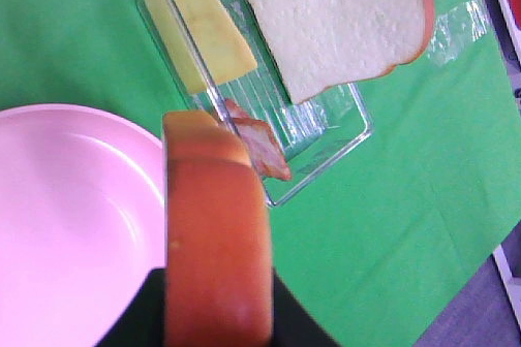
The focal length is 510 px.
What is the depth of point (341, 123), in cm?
48.2
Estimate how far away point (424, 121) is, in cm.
55.3
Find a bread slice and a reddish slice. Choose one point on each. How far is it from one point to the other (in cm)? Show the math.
Bread slice: pixel (344, 16), depth ≈ 38.3 cm
Reddish slice: pixel (217, 313), depth ≈ 8.1 cm
Offset across the image ≈ 17.1 cm
Depth offset = 38.3 - 8.1 = 30.2 cm
Distance = √(offset across the image² + depth offset²) = √(17.1² + 30.2²) = 34.7 cm
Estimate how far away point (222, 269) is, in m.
0.08
